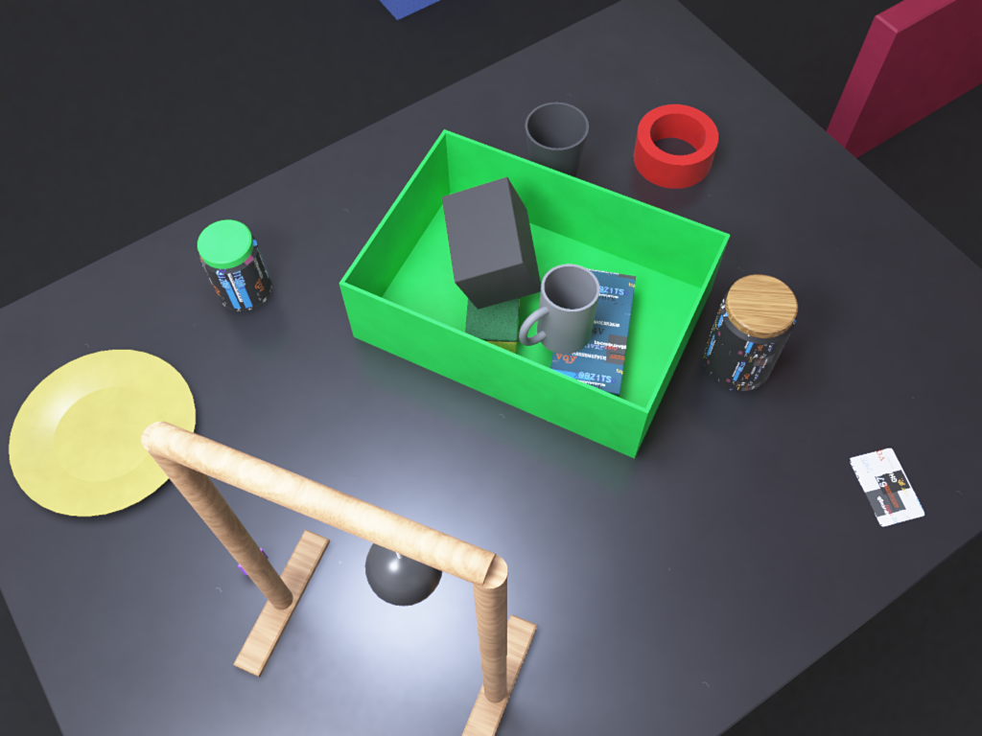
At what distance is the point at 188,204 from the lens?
2.206 metres

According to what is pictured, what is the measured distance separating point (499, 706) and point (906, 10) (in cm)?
162.5

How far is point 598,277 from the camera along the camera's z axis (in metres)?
1.187

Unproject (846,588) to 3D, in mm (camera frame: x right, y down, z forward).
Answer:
(387, 241, 1034)

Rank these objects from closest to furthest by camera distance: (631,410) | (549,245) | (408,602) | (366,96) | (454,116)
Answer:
(408,602), (631,410), (549,245), (454,116), (366,96)

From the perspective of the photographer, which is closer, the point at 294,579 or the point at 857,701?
the point at 294,579

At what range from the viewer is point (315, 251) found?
49.67 inches

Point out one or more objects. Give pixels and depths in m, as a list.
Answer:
- ball (399,577): 0.666 m

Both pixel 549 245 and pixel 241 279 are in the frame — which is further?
pixel 549 245

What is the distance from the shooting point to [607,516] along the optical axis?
107.8 cm

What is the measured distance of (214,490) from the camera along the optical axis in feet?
2.453

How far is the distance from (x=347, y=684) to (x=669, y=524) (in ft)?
1.286

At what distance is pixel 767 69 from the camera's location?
2389mm

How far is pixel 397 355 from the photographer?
3.875 feet

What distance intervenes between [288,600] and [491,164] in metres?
0.586

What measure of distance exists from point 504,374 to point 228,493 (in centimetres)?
34.8

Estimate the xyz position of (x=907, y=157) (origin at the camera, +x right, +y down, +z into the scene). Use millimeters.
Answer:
(984, -497, 2244)

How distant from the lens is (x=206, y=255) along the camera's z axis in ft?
3.695
